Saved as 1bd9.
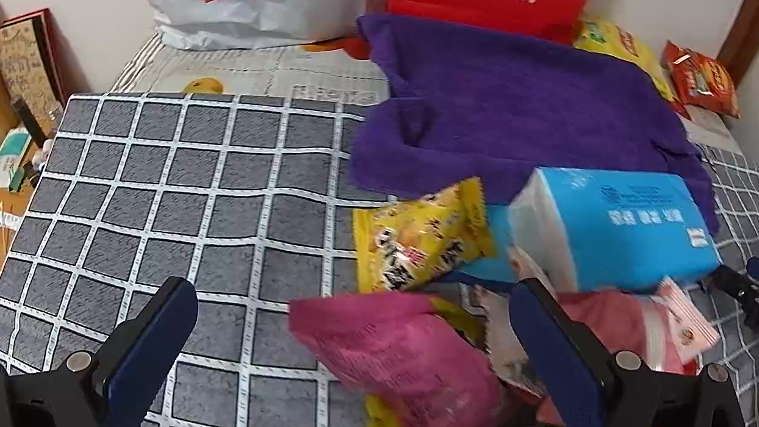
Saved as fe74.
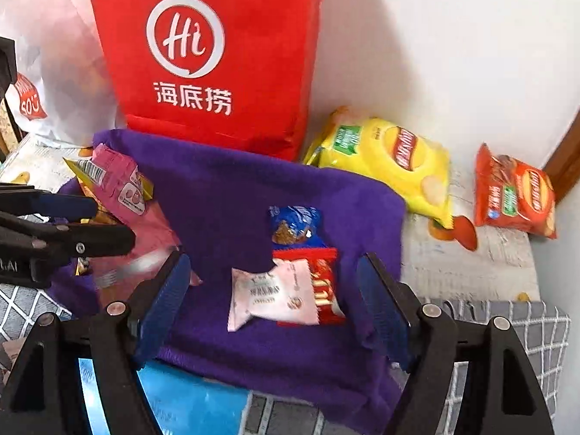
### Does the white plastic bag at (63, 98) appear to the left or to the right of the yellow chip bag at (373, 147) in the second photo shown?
Left

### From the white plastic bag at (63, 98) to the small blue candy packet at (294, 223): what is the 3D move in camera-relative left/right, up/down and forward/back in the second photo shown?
Right: 284 mm, down: 145 mm, back: 5 mm

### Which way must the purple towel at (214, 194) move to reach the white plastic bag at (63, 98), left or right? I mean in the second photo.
Left

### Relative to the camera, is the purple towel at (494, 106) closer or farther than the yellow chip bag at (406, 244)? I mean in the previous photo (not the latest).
Farther

